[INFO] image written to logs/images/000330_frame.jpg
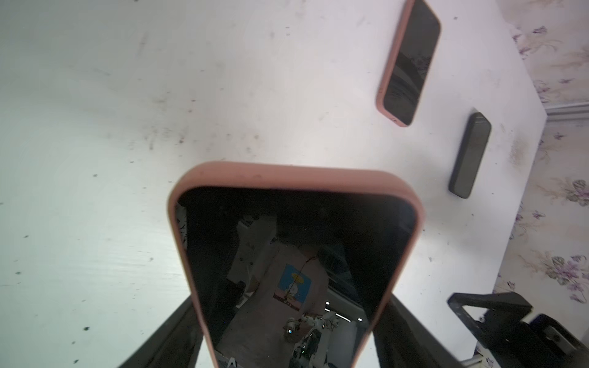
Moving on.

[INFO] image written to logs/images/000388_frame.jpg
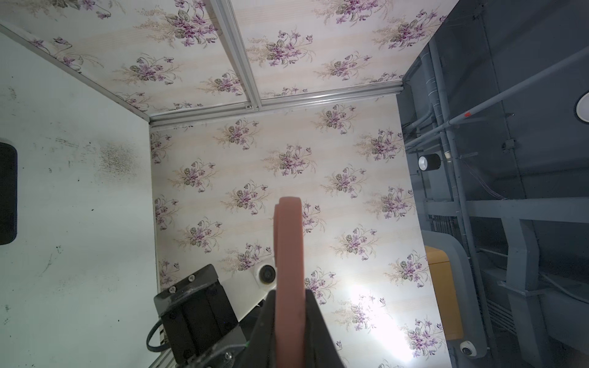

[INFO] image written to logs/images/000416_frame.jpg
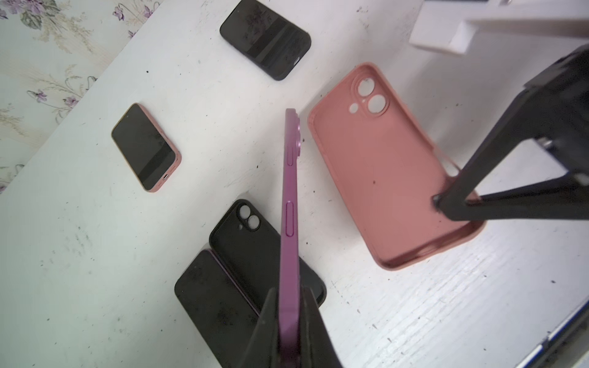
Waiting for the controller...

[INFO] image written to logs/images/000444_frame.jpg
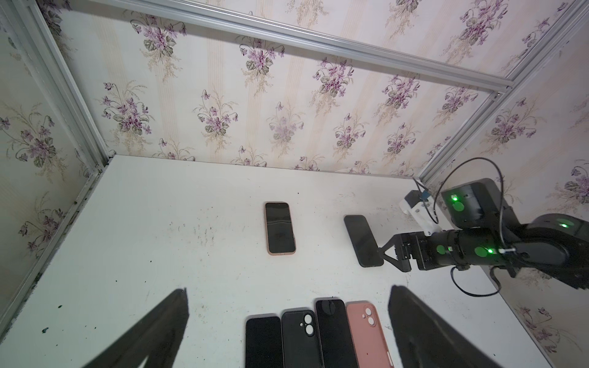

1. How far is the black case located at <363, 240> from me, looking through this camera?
The picture puts the black case located at <363, 240> at a depth of 60.4 cm.
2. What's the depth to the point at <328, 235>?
From the lens, the point at <328, 235> is about 59.5 cm away.
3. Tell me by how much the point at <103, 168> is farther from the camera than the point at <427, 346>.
Along the optical axis, the point at <103, 168> lies beyond the point at <427, 346> by 52.6 cm.
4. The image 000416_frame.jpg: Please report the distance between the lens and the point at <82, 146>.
The camera is separated from the point at <82, 146> by 39.3 cm.
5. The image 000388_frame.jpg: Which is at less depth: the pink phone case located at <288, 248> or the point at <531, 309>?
Between the pink phone case located at <288, 248> and the point at <531, 309>, the one more in the foreground is the pink phone case located at <288, 248>.
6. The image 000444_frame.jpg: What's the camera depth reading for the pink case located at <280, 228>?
The pink case located at <280, 228> is at a depth of 56.3 cm.
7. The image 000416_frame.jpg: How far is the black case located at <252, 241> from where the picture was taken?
The range from the camera to the black case located at <252, 241> is 25.7 cm.
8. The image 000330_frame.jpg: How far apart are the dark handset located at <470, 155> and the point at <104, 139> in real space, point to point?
In the real scene, the dark handset located at <470, 155> and the point at <104, 139> are separated by 54.9 cm, point to point.
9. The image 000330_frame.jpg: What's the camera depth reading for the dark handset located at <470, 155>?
The distance between the lens and the dark handset located at <470, 155> is 40.3 cm.
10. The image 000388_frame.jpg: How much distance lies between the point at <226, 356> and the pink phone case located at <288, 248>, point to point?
Straight-line distance, the point at <226, 356> to the pink phone case located at <288, 248>: 20.6 cm.
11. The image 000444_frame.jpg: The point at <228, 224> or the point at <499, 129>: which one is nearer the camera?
Of the point at <499, 129> and the point at <228, 224>, the one nearer the lens is the point at <228, 224>.
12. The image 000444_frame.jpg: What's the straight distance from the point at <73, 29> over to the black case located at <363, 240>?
Straight-line distance, the point at <73, 29> to the black case located at <363, 240>: 84.5 cm.
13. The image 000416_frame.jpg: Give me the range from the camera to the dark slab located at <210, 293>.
The distance between the lens and the dark slab located at <210, 293> is 25.5 cm.
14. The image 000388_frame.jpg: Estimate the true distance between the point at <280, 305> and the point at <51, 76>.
In the real scene, the point at <280, 305> and the point at <51, 76> are separated by 65.2 cm, point to point.
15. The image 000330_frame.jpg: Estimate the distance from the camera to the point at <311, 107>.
Relative to the camera, the point at <311, 107> sits at a depth of 23.3 cm.
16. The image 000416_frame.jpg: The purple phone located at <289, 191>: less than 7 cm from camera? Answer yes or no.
no
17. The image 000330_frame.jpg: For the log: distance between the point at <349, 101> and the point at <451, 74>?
Measured in 3D, the distance from the point at <349, 101> to the point at <451, 74> is 23.2 cm.
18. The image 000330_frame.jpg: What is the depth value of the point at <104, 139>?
The point at <104, 139> lies at roughly 15.5 cm from the camera.
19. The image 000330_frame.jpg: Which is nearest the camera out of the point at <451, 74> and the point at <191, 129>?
Between the point at <451, 74> and the point at <191, 129>, the one more in the foreground is the point at <191, 129>.
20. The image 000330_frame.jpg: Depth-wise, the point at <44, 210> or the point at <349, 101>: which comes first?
Of the point at <349, 101> and the point at <44, 210>, the one nearer the lens is the point at <44, 210>.
